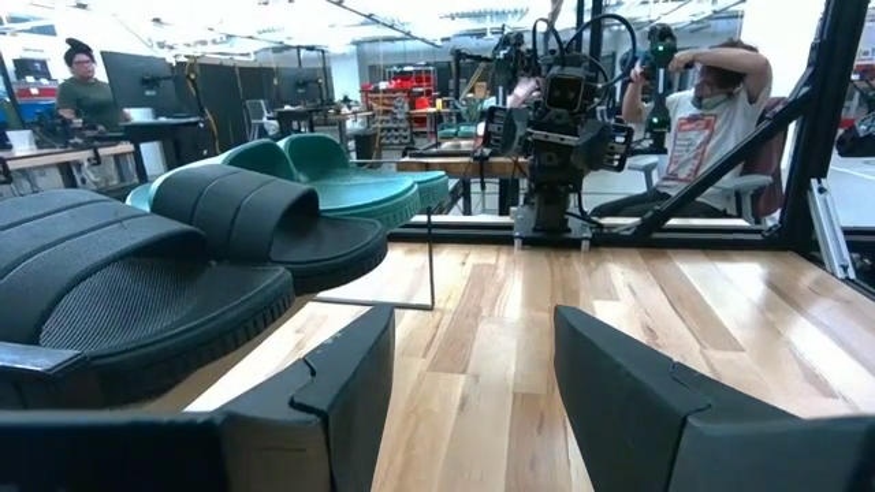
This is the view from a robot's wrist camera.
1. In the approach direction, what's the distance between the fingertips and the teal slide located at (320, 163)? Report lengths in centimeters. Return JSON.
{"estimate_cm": 38.6}
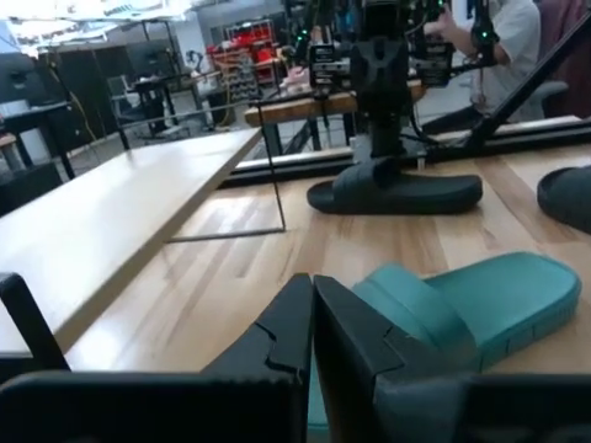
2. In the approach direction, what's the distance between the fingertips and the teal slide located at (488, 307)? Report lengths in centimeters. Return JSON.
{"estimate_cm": 17.0}
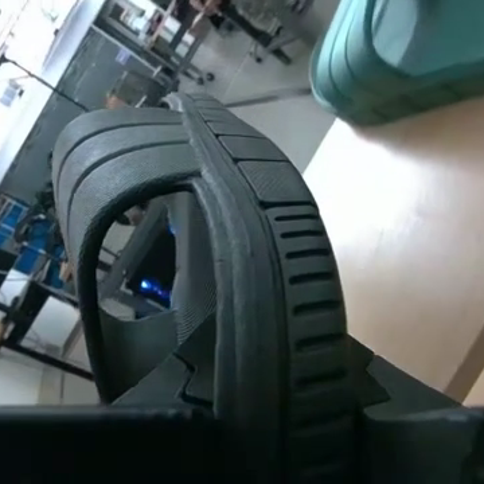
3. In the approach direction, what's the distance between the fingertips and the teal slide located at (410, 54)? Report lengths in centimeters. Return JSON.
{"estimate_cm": 17.5}
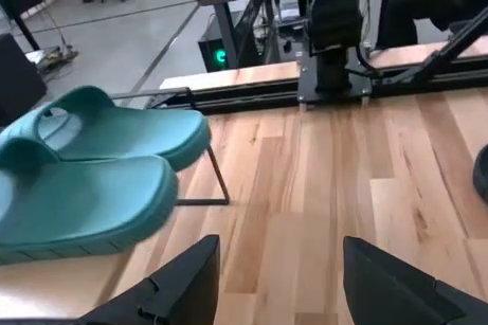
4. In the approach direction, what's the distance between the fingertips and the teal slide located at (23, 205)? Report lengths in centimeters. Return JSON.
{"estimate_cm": 17.1}
